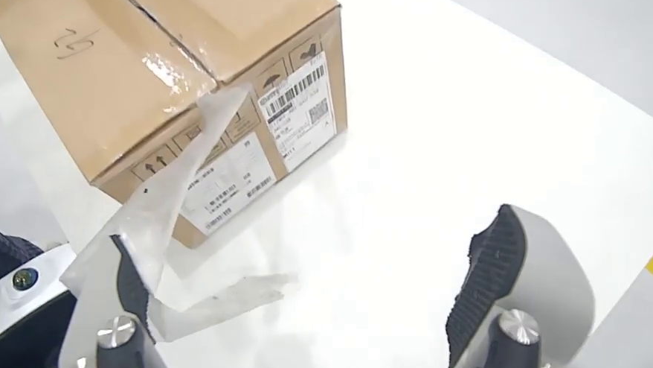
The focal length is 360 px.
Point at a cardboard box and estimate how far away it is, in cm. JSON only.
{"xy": [172, 14], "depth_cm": 30.4}
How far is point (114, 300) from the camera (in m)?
0.09
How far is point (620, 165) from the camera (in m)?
0.37
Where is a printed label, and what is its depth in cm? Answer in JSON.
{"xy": [238, 178], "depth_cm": 36.7}
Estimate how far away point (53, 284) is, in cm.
68.9
